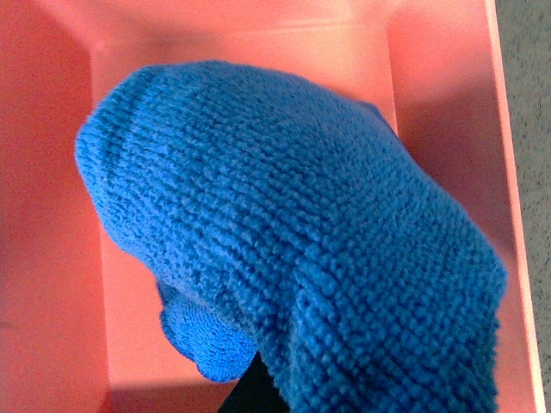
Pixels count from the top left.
1. Of the two, the spot at pixel (278,273) and the spot at pixel (261,30), which one is farther back? Tell me briefly.
The spot at pixel (261,30).
2. How far off is the spot at pixel (411,388) from whoever took this picture (mm)? Tell me briefly.
It's 57 mm away.
3. Distance of the spot at pixel (288,331) from the lens (mm)? Tell me briefly.
About 63 mm.
4. What is the distance between the camera and the spot at pixel (246,191) (mm)? Tell me briefly.
67 mm or so.
5. What depth would a depth sensor at the camera report for the spot at pixel (272,256) (mm)? Tell me briefly.
Around 63 mm.
6. Range to the spot at pixel (492,255) (mm)? Tell me briefly.
That's 71 mm.
